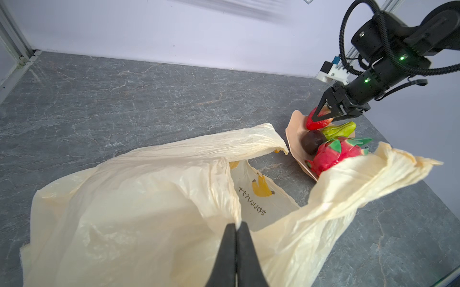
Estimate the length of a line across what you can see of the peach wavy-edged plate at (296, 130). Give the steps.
Real size: about 16.5 cm
Opposite edges: (293, 111), (305, 172)
Apparent size = sqrt((305 - 293)^2 + (172 - 111)^2) = 62 px
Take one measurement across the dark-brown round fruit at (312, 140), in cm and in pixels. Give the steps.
Real size: about 6.1 cm
Opposite edges: (305, 150), (320, 131)
Apparent size = sqrt((320 - 305)^2 + (150 - 131)^2) = 24 px
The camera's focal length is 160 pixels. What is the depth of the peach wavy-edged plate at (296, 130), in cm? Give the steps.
Depth = focal length * real size / apparent size = 160 * 16.5 / 62 = 42.6 cm
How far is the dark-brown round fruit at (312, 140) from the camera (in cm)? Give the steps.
Depth = focal length * real size / apparent size = 160 * 6.1 / 24 = 40.7 cm
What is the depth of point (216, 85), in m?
0.55
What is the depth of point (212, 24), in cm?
53.8
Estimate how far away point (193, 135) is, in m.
0.41
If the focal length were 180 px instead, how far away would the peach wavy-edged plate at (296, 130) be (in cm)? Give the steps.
Depth = focal length * real size / apparent size = 180 * 16.5 / 62 = 47.9 cm
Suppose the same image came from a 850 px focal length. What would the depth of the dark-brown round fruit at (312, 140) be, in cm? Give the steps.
Depth = focal length * real size / apparent size = 850 * 6.1 / 24 = 216.0 cm
